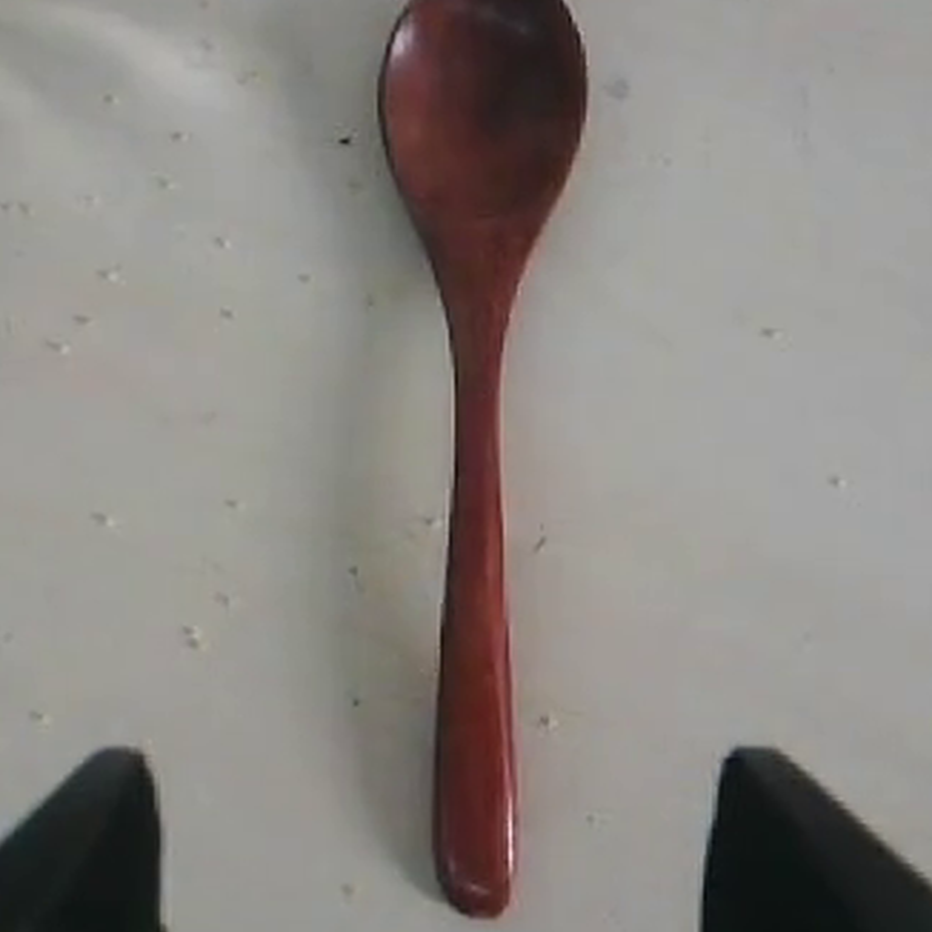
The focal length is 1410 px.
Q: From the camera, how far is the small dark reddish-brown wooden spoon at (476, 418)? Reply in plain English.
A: It's about 27.1 cm away.
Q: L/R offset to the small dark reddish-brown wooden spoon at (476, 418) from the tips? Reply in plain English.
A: Probably 0.9 cm to the right.
